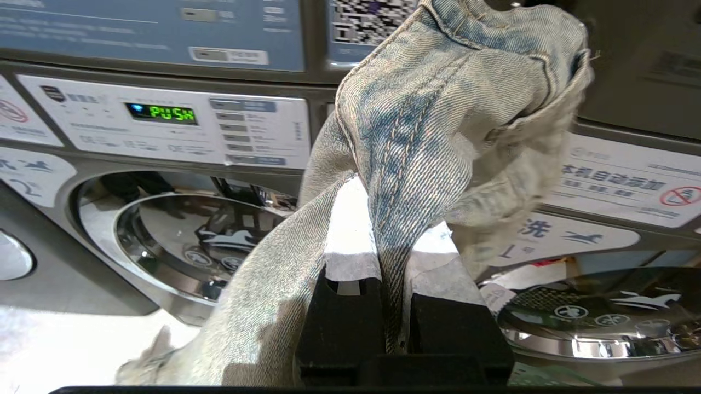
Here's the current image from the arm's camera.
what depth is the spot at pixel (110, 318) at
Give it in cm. The spot at pixel (110, 318) sits about 113.5 centimeters away.
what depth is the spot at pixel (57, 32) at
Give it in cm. The spot at pixel (57, 32) sits about 28.9 centimeters away.
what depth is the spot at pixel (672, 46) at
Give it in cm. The spot at pixel (672, 46) sits about 24.5 centimeters away.
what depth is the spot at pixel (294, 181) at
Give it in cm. The spot at pixel (294, 181) sits about 44.0 centimeters away.
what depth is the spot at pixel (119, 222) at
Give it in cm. The spot at pixel (119, 222) sits about 58.8 centimeters away.
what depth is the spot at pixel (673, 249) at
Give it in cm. The spot at pixel (673, 249) sits about 42.7 centimeters away.
